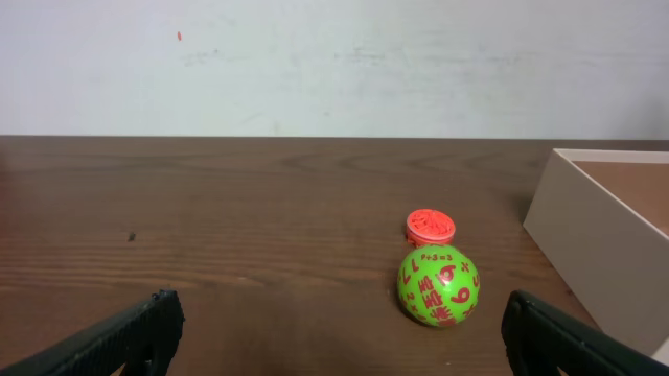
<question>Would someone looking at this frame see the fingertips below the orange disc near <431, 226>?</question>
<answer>Yes.</answer>
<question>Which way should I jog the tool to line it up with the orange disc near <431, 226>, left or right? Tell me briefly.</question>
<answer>Looks like right.</answer>
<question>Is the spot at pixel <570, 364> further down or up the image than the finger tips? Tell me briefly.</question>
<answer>In the image, the spot at pixel <570, 364> appears further down.</answer>
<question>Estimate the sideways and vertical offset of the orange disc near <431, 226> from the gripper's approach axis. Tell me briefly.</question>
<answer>It's 10.1 cm right and 12.5 cm down.</answer>
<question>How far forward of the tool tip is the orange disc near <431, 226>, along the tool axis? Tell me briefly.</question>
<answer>24.0 cm forward.</answer>
